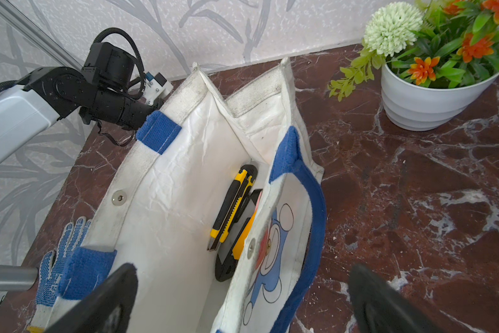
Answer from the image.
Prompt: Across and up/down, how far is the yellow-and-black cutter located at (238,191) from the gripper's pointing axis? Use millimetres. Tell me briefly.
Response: Go 7 mm to the left and 149 mm down.

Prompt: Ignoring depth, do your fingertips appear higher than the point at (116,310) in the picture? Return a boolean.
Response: True.

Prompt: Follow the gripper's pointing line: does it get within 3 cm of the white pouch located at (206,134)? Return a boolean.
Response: False

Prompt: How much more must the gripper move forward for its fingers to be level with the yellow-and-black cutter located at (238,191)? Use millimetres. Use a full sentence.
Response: Along the tool axis, the yellow-and-black cutter located at (238,191) sits beyond the tool tip by 255 mm.

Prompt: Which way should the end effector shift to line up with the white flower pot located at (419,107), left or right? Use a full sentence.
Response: Aligning the TCP with the white flower pot located at (419,107) requires a shift to the right.

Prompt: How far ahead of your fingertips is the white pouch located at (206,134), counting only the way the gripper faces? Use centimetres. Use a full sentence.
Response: For the fingertips to be even with the white pouch located at (206,134), the arm must advance 20.6 cm.

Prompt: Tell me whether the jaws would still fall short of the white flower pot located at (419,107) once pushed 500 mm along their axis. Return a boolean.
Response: False

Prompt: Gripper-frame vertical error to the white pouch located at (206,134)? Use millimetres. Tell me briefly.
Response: It's 24 mm down in the gripper's frame.

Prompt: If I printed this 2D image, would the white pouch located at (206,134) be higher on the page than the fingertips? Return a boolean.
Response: True.

